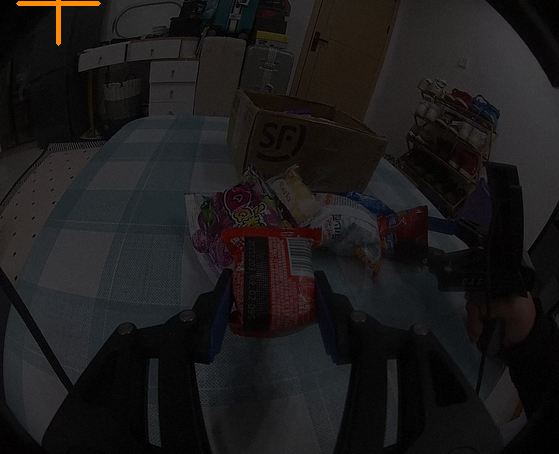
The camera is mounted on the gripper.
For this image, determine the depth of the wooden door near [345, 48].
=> 196.3 centimeters.
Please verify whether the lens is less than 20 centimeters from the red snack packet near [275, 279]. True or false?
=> True.
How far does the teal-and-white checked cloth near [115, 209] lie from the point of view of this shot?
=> 22.7 centimeters.
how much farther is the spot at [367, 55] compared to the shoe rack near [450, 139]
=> 68.3 centimeters.
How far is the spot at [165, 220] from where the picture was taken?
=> 23.7 centimeters.
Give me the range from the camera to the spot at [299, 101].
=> 41.2 centimeters.
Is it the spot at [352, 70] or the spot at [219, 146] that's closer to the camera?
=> The spot at [219, 146].
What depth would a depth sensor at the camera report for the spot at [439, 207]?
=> 149.4 centimeters.
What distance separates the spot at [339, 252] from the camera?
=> 24.2 centimeters.
